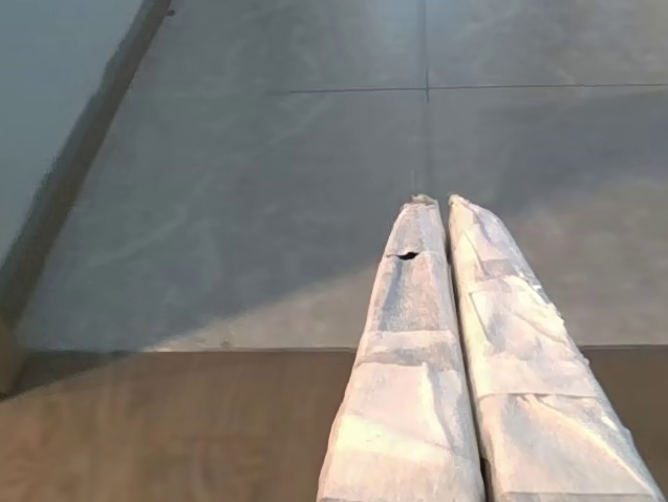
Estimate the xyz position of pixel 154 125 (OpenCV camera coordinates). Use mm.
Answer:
(-329, -230, 1295)

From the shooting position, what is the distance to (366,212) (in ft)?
3.556

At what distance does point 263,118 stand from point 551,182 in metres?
0.534

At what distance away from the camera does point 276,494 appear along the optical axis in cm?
78.0

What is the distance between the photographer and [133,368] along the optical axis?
917 millimetres

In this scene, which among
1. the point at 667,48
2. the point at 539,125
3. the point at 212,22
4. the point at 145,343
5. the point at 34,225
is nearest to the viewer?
the point at 145,343

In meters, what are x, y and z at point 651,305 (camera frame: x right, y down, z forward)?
(0.436, 0.075, 0.911)

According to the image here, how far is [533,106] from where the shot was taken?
4.080 feet

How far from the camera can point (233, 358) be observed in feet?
2.998

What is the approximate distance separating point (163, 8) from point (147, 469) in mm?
1117

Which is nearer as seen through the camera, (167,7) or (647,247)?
(647,247)

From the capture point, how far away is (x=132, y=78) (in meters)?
1.413

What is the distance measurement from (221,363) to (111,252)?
288 millimetres

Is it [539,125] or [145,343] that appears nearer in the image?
[145,343]

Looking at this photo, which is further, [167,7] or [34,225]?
[167,7]

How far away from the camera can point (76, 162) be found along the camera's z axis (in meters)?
1.174

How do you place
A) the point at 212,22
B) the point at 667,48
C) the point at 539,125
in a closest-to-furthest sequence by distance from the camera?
the point at 539,125 → the point at 667,48 → the point at 212,22

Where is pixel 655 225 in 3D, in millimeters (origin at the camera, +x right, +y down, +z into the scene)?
(489, -38, 1010)

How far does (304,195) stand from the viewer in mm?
1124

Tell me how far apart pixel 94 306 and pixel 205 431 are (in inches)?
10.89

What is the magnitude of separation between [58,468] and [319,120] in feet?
2.375

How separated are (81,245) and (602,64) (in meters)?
1.015

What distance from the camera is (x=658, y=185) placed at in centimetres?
107.2
